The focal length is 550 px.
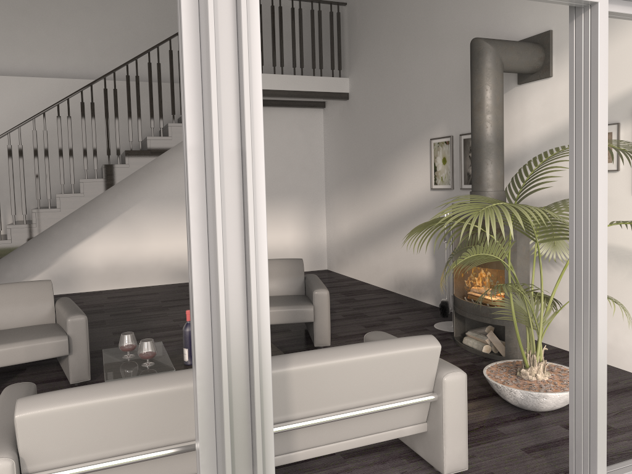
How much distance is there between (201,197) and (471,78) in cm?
344

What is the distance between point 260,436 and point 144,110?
7.06m

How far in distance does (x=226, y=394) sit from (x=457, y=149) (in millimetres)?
4677

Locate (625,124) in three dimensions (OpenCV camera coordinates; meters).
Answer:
(2.25, -0.67, 3.98)

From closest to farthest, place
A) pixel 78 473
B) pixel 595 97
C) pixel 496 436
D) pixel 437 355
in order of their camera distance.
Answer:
pixel 78 473 → pixel 595 97 → pixel 437 355 → pixel 496 436

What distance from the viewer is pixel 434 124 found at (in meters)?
6.17

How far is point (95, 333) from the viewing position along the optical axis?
5538mm

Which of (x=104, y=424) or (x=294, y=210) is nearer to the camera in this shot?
(x=104, y=424)

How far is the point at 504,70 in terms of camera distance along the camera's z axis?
4565 millimetres

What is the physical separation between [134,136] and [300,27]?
113 inches

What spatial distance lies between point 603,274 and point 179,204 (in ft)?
22.3

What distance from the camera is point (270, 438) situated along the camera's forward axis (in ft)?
5.82

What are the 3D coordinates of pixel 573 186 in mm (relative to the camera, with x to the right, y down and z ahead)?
(1127, -130, 2393)

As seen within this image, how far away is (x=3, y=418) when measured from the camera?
2.20 m

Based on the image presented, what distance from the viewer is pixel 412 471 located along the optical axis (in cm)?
274

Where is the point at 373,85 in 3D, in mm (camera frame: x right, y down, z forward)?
(783, -1769, 7424)

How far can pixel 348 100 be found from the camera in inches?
321

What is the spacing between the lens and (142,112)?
26.2 ft

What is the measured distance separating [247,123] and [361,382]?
54.9 inches

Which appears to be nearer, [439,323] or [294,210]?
[439,323]

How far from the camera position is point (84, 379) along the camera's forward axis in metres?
4.08

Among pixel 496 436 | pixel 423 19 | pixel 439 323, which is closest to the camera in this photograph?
pixel 496 436

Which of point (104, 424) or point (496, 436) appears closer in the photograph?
point (104, 424)
